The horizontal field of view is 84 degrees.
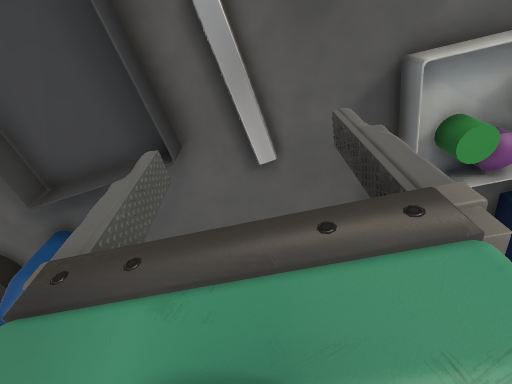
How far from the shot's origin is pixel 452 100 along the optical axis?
373mm

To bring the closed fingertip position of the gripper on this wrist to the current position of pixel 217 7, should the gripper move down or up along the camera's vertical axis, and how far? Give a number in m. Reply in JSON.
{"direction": "up", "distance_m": 0.167}

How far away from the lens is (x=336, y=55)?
0.344 meters

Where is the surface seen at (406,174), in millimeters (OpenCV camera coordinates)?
(52, -6, 98)

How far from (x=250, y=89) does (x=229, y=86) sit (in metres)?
0.025

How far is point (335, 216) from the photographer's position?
72 mm

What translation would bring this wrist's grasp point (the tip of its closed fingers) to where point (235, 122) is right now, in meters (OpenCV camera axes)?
(-0.022, -0.065, 0.199)

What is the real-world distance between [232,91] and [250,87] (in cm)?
2.2

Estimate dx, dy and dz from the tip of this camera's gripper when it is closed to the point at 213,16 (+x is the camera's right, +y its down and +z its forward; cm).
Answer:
(-4.0, -16.0, 12.1)

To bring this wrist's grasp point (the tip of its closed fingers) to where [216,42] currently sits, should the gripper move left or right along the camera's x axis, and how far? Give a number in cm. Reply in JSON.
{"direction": "left", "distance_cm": 3.8}

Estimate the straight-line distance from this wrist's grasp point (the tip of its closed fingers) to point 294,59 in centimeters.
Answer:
21.5

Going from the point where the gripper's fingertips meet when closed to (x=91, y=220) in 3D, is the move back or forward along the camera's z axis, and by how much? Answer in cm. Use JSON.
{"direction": "back", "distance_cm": 6.2}

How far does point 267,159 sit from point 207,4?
191 millimetres

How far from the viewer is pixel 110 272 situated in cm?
7.3

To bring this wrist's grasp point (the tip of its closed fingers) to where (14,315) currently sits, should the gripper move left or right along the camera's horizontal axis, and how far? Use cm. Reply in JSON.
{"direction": "left", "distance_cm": 5.1}

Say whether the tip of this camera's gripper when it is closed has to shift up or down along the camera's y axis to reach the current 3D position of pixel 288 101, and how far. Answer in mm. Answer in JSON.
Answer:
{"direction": "up", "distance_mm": 90}

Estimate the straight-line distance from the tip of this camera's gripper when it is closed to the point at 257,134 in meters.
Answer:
0.195

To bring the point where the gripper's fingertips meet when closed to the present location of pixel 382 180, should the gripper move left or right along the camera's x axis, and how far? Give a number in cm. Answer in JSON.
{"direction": "right", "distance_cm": 5.5}

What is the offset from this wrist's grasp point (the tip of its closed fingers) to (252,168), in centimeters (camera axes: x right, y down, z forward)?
(0.1, -0.6, 23.4)

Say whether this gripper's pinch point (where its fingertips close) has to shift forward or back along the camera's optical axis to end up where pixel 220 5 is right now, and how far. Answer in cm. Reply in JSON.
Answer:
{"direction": "forward", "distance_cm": 11.7}
